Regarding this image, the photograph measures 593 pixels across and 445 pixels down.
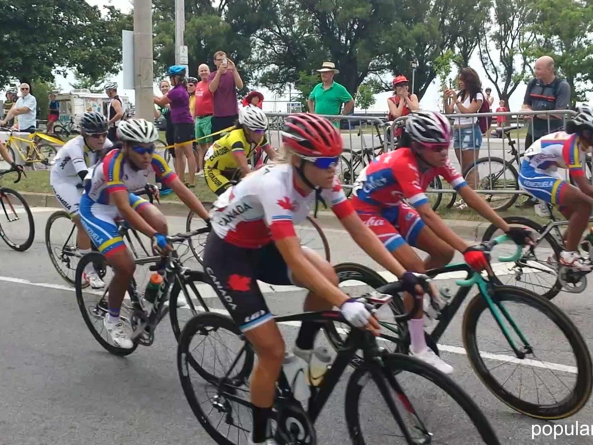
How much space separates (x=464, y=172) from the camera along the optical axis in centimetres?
1055

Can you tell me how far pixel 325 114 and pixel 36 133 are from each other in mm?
8975

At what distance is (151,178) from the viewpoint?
12534 millimetres

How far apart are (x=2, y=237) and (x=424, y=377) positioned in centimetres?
783

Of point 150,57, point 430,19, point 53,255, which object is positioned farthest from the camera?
point 430,19

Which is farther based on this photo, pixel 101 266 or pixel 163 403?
pixel 101 266

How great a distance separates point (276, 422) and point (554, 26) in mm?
53097

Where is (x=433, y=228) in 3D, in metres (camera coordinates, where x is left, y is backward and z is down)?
(-0.86, -4.77, 0.04)

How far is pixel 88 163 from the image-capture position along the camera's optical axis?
8.65 m

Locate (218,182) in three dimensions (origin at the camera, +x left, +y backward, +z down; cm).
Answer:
(84, -827, -43)

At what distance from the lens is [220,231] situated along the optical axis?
3.89 metres

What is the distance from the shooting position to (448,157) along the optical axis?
17.0 feet

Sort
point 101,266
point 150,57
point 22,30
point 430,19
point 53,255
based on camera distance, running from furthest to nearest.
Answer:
point 430,19 → point 22,30 → point 150,57 → point 53,255 → point 101,266

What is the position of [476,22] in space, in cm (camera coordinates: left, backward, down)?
(-1467, -6213, -1635)

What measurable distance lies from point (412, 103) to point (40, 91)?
5214 cm

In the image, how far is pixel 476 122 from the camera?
10450 millimetres

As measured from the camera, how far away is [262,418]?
3.73m

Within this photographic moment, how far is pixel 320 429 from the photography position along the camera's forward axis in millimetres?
4249

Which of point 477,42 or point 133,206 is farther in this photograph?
point 477,42

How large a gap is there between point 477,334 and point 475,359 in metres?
0.17

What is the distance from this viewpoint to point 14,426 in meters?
4.46

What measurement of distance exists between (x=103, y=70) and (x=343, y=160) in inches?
1364

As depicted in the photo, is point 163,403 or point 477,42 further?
point 477,42
